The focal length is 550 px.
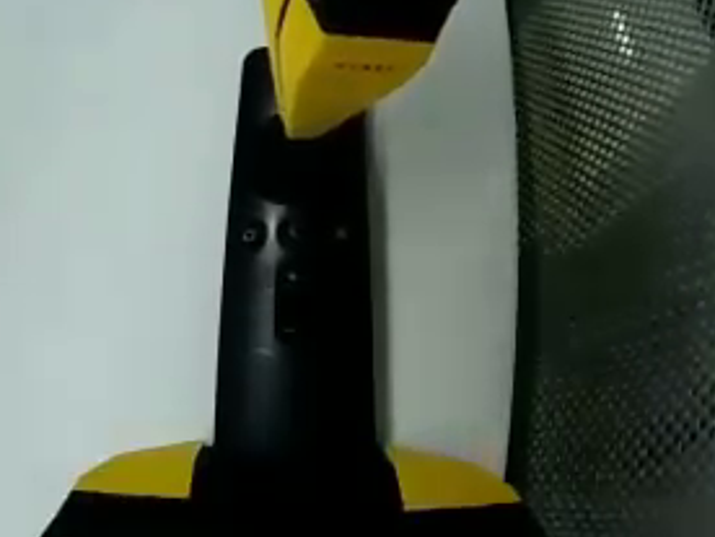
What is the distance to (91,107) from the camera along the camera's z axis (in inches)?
6.46

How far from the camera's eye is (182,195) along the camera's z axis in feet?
0.511

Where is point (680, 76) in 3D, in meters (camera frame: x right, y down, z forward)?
(0.102, -0.054, 0.141)

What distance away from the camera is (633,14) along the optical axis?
0.156 meters

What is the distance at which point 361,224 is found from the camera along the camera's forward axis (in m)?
0.150

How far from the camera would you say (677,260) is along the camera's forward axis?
0.137m

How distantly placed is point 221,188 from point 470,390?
0.091 metres

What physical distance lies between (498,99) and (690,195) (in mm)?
73

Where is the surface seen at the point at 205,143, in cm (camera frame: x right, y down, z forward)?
(-4.7, -3.8, 16.2)

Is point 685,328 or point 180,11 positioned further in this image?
point 180,11

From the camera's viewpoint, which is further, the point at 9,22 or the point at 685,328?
the point at 9,22

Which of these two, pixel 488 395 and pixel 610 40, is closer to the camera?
pixel 488 395

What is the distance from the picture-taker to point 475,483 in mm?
97

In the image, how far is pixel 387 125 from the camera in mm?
169

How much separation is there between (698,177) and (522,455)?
0.305 ft

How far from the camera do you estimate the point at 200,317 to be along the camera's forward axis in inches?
5.66

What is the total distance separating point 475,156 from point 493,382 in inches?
2.74

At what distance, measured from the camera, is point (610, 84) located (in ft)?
0.535

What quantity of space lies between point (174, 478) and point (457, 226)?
0.340 feet

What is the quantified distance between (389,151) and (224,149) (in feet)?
0.168

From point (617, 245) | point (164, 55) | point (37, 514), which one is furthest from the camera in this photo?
point (164, 55)

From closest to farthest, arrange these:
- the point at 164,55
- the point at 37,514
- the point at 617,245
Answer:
the point at 37,514 < the point at 617,245 < the point at 164,55

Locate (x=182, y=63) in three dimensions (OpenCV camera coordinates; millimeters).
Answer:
(-60, -70, 173)
